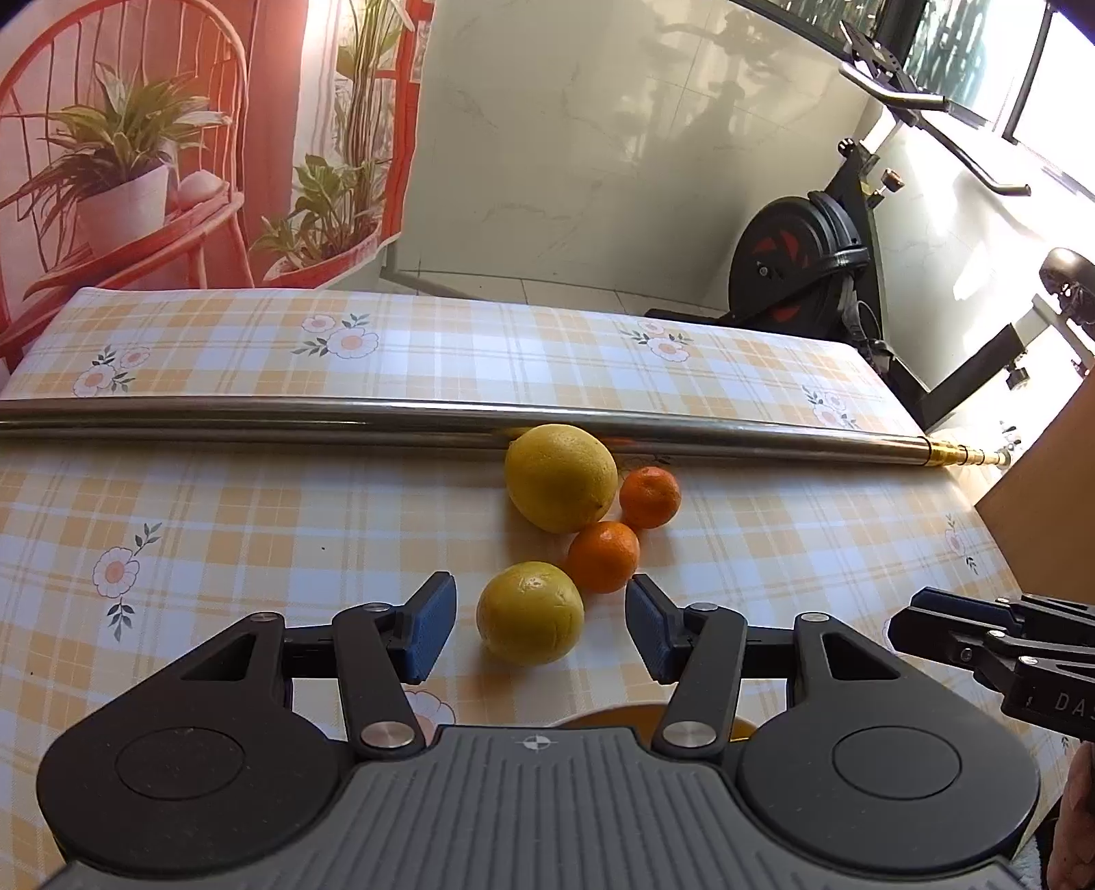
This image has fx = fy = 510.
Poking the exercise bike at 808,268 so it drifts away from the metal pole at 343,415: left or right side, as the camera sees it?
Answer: Left.
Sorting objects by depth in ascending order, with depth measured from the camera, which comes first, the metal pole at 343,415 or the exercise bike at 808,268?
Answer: The metal pole.
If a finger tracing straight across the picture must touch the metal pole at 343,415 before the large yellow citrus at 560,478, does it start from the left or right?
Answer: Left.
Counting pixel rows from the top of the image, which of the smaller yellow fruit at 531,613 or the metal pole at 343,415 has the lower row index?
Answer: The metal pole.
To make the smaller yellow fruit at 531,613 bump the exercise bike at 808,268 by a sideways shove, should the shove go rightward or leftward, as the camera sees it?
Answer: Rightward.
